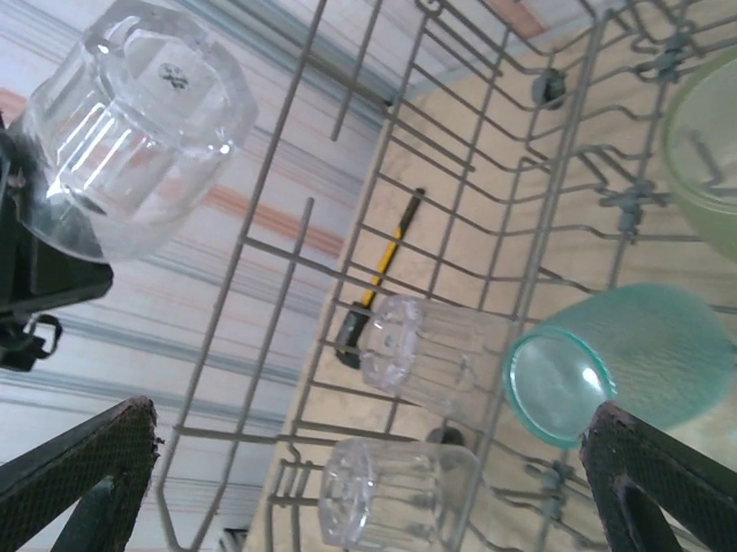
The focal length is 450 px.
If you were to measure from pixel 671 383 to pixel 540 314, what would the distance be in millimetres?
162

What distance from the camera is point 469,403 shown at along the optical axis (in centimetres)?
29.8

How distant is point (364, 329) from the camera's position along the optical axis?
0.562 m

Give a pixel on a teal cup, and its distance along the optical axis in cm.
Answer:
[622,362], 18.5 cm

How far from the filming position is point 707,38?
32.4 cm

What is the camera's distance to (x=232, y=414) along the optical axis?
68.6 cm

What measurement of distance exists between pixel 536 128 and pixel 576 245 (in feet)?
0.476

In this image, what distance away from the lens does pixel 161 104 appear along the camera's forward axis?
0.163m

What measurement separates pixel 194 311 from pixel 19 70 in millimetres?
350

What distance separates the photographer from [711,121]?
0.505 feet

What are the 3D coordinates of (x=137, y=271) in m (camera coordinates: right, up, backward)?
(-0.305, 0.002, -0.602)

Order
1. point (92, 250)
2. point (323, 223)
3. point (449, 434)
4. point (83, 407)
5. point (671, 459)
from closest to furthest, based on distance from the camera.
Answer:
point (671, 459) < point (92, 250) < point (449, 434) < point (83, 407) < point (323, 223)

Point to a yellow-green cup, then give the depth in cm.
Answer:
(708,161), 15.7 cm

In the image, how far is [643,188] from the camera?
0.960 ft

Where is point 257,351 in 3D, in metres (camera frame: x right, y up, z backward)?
(-0.166, -0.120, -0.696)

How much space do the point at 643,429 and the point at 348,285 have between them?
0.560 meters

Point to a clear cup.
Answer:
(128, 115)

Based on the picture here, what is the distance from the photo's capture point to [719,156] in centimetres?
15.5

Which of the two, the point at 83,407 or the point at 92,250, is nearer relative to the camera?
the point at 92,250
